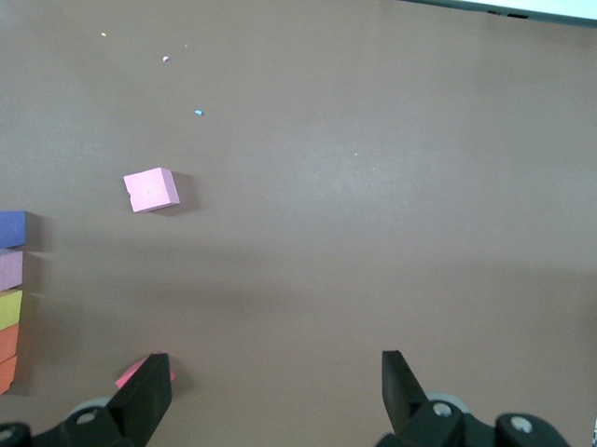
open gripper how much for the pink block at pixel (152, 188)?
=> 7cm.
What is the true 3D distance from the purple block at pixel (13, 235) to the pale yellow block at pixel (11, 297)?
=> 11cm.
